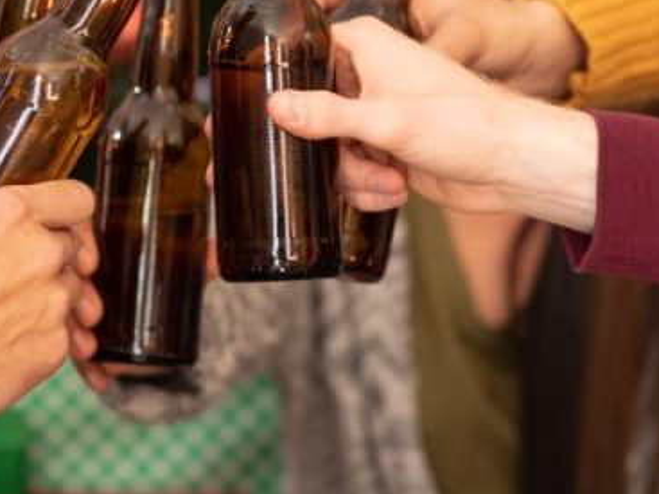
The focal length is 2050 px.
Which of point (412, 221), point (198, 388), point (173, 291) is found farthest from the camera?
point (412, 221)

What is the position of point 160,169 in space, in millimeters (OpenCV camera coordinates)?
(-95, -43, 1153)

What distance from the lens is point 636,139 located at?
1.02 metres

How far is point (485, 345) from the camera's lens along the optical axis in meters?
1.75

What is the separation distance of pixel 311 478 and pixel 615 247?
0.83m

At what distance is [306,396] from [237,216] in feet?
2.51

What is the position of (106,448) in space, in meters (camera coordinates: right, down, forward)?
(-0.21, 0.19, 1.95)

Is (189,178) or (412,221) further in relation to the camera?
(412,221)

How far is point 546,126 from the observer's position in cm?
103

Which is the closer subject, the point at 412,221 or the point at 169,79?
the point at 169,79

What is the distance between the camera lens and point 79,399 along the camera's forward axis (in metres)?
1.93

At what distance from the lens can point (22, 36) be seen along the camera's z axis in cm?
99

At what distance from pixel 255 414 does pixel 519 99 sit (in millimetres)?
949

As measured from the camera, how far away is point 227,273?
105 centimetres

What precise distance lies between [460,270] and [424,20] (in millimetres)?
535

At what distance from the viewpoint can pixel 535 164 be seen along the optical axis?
1.03 meters

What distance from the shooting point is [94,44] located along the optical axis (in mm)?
996

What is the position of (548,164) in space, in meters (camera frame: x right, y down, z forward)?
(0.11, -0.04, 1.03)

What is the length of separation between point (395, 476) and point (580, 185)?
73 centimetres

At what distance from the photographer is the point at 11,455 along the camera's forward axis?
6.22 ft

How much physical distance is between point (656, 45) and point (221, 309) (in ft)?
1.29

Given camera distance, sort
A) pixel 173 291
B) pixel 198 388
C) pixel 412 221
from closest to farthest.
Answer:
pixel 173 291 < pixel 198 388 < pixel 412 221

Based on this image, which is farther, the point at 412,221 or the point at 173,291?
the point at 412,221
